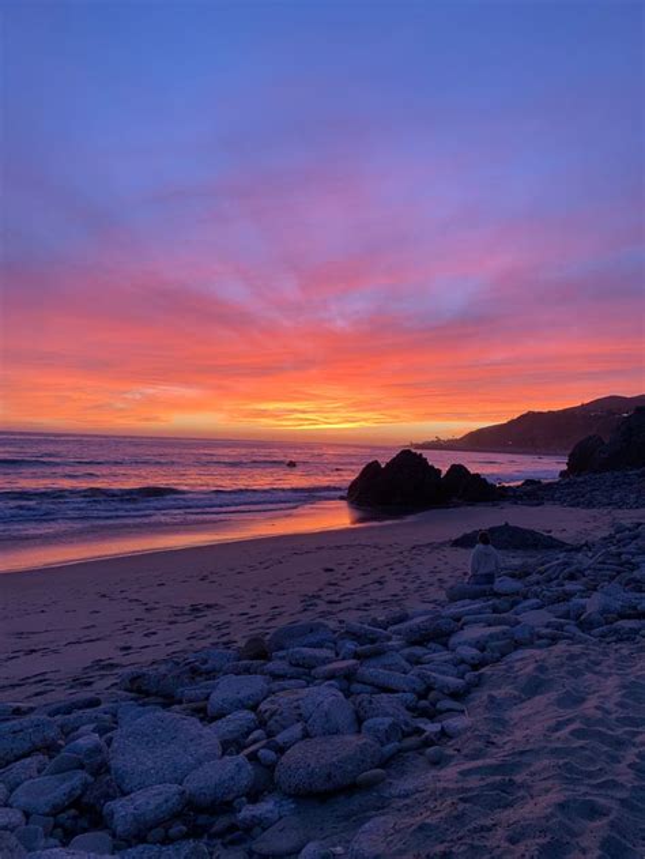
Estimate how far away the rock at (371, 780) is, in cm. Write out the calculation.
Edge pixels: (356, 785), (385, 772)
Actual size ≈ 18.3 cm
Apparent size = √((385 - 356)² + (785 - 772)²) = 32 px
Focal length ≈ 600 px
Depth = focal length · actual size / apparent size = 600 · 18.3 / 32 = 343.1 cm
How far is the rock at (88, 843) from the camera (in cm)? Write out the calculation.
Edge pixels: (69, 844), (113, 844)
Actual size ≈ 22.3 cm
Apparent size = 113 - 69 = 44 px
Depth = focal length · actual size / apparent size = 600 · 22.3 / 44 = 304.1 cm
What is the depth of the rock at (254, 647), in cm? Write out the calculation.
Edge pixels: (239, 649), (269, 649)
Actual size ≈ 28.8 cm
Apparent size = 269 - 239 = 30 px
Depth = focal length · actual size / apparent size = 600 · 28.8 / 30 = 576.0 cm
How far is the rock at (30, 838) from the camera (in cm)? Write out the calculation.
Edge pixels: (26, 824), (38, 850)
Actual size ≈ 14.4 cm
Apparent size = √((38 - 26)² + (850 - 824)²) = 29 px
Depth = focal length · actual size / apparent size = 600 · 14.4 / 29 = 297.9 cm
